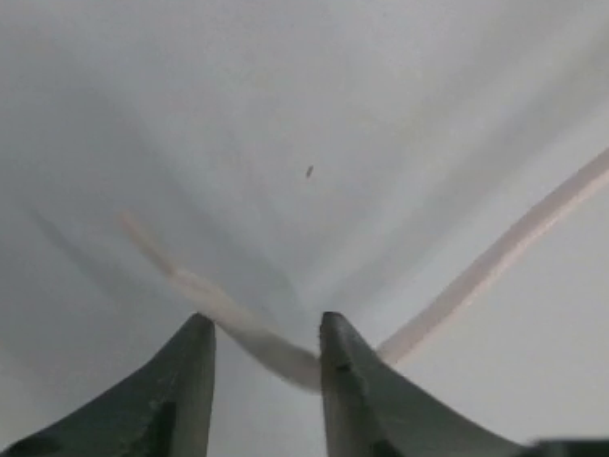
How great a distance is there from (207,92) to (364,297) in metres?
0.068

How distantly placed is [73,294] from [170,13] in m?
0.079

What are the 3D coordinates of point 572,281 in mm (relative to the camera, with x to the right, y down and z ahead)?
(71, 14, 169)

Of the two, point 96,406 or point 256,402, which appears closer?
point 96,406

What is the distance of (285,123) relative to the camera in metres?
0.155

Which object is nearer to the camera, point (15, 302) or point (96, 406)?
point (96, 406)

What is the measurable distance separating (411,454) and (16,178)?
0.131m

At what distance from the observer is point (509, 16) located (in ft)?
0.481

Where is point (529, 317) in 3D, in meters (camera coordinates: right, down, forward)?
(0.061, 0.024, 0.173)

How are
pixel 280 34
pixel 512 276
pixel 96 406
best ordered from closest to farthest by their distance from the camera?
pixel 96 406 < pixel 280 34 < pixel 512 276

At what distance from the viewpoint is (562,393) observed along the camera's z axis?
0.181 meters

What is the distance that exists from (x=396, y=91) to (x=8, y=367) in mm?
133

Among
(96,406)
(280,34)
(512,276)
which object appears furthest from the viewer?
(512,276)

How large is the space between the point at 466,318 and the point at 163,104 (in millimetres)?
98

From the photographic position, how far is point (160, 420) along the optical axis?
8.3 centimetres

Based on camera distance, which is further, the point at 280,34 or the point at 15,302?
the point at 15,302

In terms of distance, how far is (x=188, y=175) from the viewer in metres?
0.159

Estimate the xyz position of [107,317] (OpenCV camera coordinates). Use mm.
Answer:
(-55, 25, 173)

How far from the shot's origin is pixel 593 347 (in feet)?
0.578

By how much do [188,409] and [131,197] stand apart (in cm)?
8.4

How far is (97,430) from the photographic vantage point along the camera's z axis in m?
0.078

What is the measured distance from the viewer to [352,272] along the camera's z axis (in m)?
0.168

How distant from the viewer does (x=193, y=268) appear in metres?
0.168
